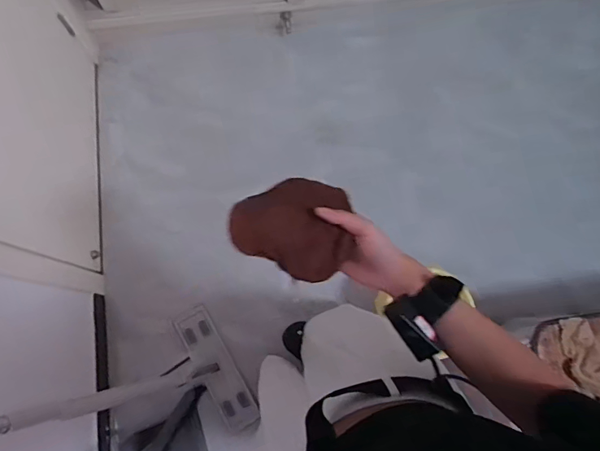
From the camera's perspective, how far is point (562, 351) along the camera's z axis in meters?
1.076

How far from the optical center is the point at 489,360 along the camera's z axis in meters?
0.474

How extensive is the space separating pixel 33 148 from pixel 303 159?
1.059 metres

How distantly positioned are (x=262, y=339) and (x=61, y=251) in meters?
0.690

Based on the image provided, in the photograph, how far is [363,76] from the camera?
171.4cm

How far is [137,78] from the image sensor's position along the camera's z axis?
1686mm

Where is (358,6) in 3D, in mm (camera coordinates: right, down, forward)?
(209, -775, 1598)

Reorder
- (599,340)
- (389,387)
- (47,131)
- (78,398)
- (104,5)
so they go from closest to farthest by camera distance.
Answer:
1. (389,387)
2. (599,340)
3. (78,398)
4. (47,131)
5. (104,5)

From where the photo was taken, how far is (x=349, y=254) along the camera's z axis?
1.670 feet

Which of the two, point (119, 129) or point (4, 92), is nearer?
point (4, 92)

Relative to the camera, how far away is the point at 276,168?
2057 millimetres

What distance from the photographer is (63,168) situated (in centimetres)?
145.4

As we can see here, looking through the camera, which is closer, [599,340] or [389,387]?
[389,387]

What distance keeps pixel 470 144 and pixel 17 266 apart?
149.6 cm

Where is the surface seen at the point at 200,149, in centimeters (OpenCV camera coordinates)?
(-40.0, -30.5, 181.2)

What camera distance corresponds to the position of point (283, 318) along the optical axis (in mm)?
1532

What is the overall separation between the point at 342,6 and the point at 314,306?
3.525 ft

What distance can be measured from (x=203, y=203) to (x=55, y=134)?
0.567 metres

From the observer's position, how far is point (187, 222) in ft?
5.732

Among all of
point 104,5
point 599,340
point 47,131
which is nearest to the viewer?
point 599,340

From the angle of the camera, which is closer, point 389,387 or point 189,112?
point 389,387

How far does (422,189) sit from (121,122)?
1.233 metres

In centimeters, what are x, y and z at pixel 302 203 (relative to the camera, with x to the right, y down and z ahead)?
(0.2, -2.4, 50.8)
